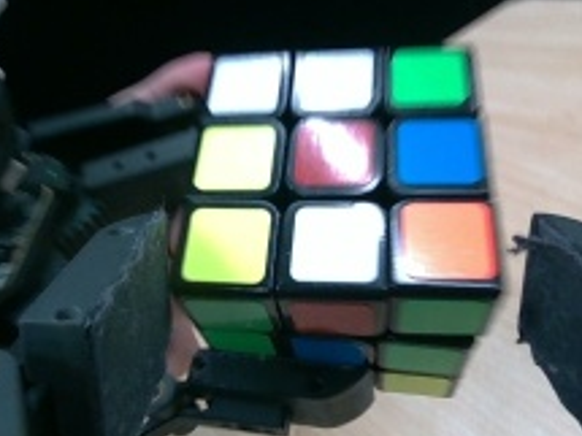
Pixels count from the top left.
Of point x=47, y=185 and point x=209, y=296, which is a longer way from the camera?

point x=47, y=185

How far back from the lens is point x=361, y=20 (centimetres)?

about 125.4 cm

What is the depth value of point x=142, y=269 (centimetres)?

about 8.3 cm

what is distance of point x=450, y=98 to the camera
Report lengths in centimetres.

about 11.6 cm

